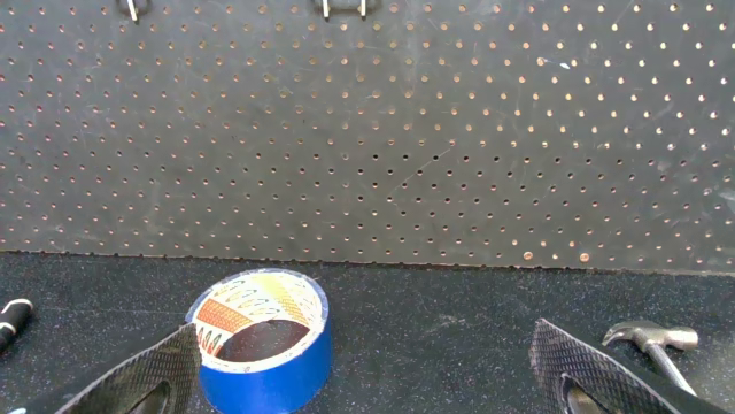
The sideways correction needed to align the end effector with the tape roll at (258, 315) is 8.7 cm left.
Along the gripper's own axes, the hammer at (651, 337) is offset from the fingertips by 19.9 cm right, 12.9 cm down and 11.9 cm forward.
The remaining forward travel before the fingers are even with the pegboard at (478, 131) is 22.5 cm.
Taken left-right from the claw, the pegboard at (478, 131) is located 8.6 cm right.
